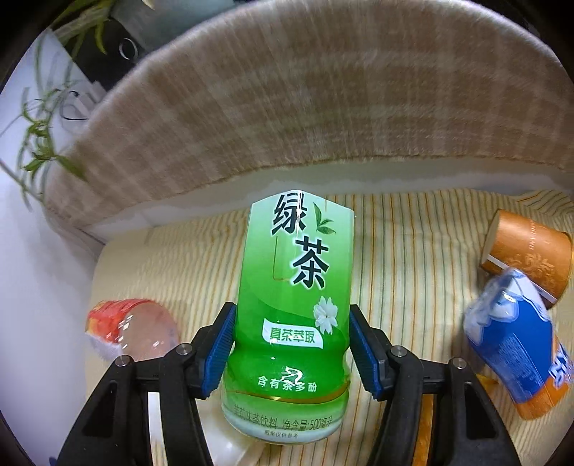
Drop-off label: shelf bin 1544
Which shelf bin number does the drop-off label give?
The label gives shelf bin 1544.
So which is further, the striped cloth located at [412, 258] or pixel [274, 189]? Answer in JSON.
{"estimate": "pixel [274, 189]"}
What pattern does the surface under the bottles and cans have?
It has narrow stripes on a pale yellowish background.
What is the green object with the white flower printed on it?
It is a green tea bottle with Chinese characters on its label.
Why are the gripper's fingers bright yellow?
They aren't yellow; they're black.
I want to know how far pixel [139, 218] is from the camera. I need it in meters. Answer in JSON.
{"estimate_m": 0.280}
